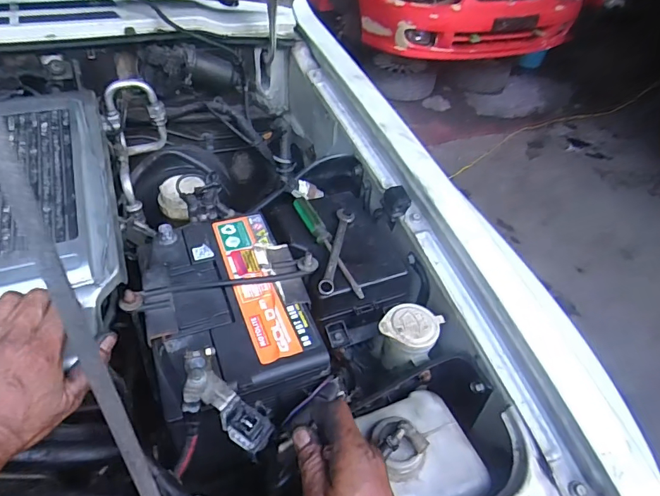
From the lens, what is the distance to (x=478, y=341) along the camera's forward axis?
0.49m

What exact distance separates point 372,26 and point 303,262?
244.6 centimetres

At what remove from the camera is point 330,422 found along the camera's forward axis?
1.217ft

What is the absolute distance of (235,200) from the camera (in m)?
0.95

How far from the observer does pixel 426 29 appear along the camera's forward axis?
8.097 feet

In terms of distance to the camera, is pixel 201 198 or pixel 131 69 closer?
pixel 201 198

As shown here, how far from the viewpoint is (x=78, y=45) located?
692mm

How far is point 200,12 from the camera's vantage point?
0.78 m

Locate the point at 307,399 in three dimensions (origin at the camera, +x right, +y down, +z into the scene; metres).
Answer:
(-0.023, 0.154, 0.463)

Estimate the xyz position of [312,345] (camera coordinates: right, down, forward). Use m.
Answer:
(-0.018, 0.102, 0.476)

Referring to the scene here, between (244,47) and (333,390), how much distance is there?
2.086 ft

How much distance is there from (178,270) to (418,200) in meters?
0.31

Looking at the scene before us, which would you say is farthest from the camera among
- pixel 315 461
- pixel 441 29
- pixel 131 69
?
pixel 441 29

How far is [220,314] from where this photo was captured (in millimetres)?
500

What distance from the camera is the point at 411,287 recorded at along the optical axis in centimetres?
58.4

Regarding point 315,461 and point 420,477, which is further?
point 420,477

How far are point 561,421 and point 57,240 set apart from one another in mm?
532

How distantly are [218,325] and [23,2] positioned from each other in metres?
0.63

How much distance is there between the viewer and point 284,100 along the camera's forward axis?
0.91 meters

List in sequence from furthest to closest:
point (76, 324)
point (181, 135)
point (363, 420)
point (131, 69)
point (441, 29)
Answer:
point (441, 29)
point (181, 135)
point (131, 69)
point (363, 420)
point (76, 324)

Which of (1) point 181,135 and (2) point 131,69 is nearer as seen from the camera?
(2) point 131,69

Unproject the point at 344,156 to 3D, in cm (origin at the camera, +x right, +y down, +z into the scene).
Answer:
(2.1, -13.4, 66.6)

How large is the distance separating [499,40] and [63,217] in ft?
8.82
